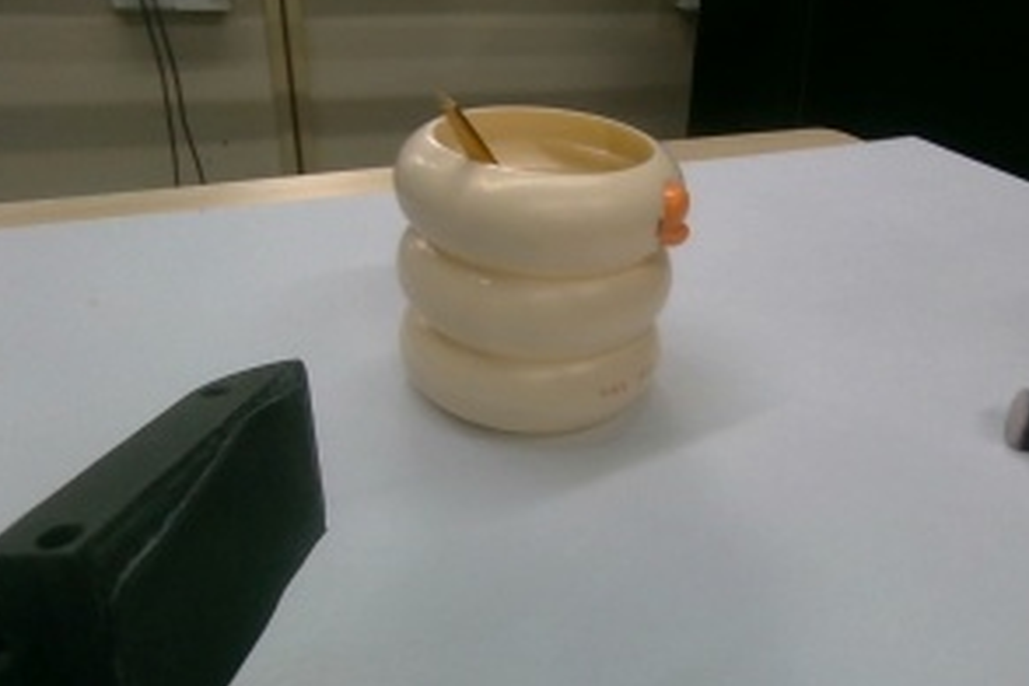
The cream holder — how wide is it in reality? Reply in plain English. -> The real-world width of the cream holder is close to 9.3cm.
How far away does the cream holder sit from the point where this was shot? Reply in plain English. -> From the lens, the cream holder is about 24.2cm away.
